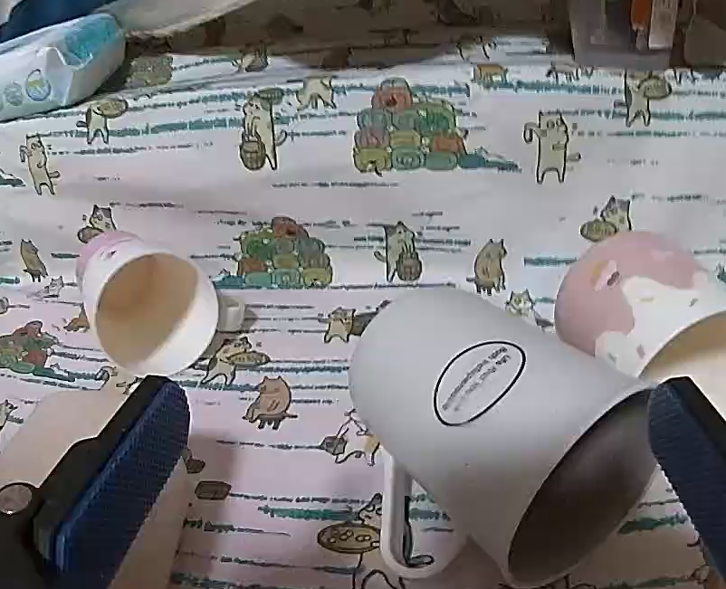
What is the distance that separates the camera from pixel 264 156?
1.222ft

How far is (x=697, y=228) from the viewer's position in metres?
0.372

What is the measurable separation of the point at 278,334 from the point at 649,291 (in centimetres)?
23.4

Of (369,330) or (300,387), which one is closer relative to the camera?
(369,330)

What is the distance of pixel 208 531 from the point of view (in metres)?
0.222

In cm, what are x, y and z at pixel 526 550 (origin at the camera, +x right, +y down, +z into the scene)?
(5.6, 9.5, 18.2)

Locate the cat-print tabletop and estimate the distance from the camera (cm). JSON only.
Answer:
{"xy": [601, 171], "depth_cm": 36.4}

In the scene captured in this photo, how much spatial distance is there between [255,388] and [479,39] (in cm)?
32.8

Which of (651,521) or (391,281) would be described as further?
(391,281)

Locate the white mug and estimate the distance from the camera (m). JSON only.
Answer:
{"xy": [511, 424], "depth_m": 0.164}

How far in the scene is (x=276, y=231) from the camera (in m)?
0.410

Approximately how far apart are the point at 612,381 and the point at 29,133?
447mm

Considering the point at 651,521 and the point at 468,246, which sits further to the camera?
the point at 468,246

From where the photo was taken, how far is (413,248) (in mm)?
407

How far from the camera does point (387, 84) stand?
351mm

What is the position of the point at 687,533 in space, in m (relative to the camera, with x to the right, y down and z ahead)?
(0.130, 0.105, 0.188)

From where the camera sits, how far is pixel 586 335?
0.776 feet

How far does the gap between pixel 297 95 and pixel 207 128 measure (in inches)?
2.72

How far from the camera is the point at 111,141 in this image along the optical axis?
0.380 metres
